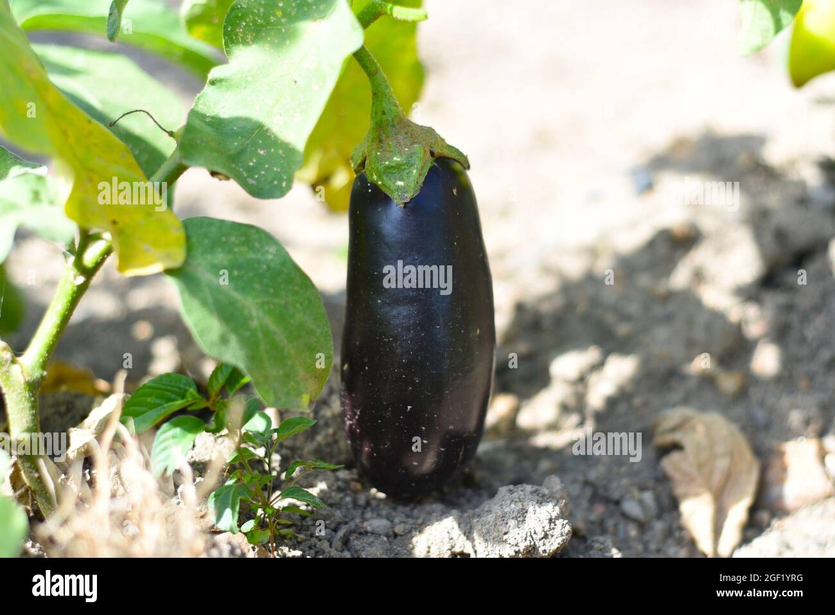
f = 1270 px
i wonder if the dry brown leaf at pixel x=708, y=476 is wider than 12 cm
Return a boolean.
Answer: False
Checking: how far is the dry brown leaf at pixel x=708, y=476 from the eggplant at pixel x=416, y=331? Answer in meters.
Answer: 0.198 m
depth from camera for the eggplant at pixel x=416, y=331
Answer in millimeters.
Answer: 634 mm
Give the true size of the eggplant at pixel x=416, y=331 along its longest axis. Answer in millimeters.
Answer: 169 mm
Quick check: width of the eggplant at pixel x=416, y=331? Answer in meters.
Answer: 0.076 m
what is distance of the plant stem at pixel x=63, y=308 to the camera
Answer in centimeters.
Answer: 60.2 cm
